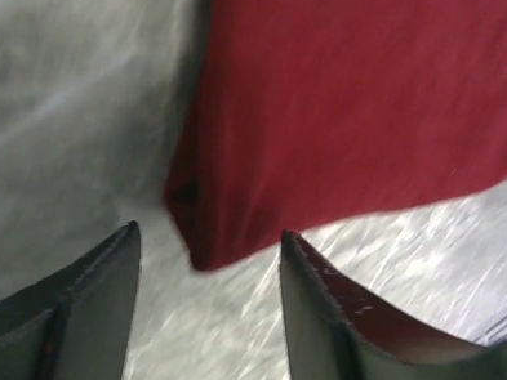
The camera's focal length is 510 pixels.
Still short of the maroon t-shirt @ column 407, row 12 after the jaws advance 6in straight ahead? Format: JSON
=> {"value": false}
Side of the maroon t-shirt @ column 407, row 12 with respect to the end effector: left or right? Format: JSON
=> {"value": "right"}
